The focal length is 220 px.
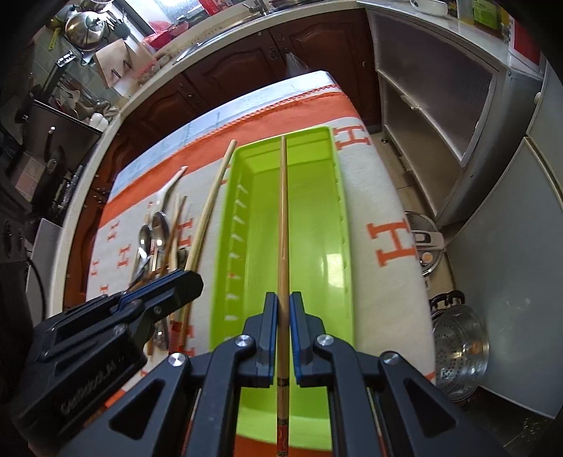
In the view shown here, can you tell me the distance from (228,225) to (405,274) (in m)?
0.174

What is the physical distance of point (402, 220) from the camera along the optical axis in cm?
18.9

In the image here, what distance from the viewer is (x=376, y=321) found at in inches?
6.52

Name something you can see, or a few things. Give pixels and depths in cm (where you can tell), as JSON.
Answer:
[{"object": "cooker lid", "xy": [426, 246], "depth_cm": 60.3}, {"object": "steel steamer pot", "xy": [461, 355]}, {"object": "wooden chopstick", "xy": [282, 210]}, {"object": "tray", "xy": [316, 229], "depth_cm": 21.5}]

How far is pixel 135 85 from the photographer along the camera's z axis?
0.734m

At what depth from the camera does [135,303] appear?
0.293 feet

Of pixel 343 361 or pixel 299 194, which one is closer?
pixel 343 361

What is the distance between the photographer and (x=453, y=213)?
0.549 metres

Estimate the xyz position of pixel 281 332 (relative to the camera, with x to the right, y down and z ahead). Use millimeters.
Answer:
(-1, 45, 101)

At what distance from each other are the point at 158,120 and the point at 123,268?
2.525 ft

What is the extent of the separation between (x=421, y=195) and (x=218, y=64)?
38.50 inches

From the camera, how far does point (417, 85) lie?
416 mm

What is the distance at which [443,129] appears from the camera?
403 mm

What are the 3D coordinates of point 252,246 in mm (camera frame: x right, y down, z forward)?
(-32, 5, 232)

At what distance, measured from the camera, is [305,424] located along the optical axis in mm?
140

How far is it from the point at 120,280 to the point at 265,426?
0.355 meters

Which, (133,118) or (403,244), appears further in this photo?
(133,118)

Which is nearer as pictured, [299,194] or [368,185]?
[368,185]
